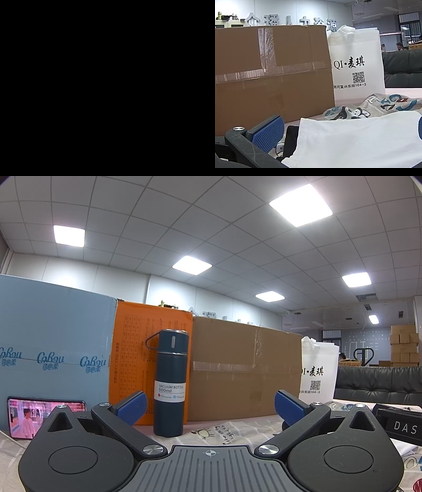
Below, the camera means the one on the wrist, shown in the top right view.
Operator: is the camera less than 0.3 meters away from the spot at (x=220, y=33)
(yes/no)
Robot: No
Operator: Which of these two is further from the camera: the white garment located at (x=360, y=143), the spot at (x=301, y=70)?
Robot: The spot at (x=301, y=70)
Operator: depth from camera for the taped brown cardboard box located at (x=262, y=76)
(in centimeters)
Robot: Approximately 55.8 centimeters
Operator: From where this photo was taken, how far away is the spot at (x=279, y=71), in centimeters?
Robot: Approximately 58.2 centimeters
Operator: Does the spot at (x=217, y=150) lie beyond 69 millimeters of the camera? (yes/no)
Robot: Yes
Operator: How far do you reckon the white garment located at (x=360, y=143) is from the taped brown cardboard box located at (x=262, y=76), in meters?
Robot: Approximately 0.354 meters
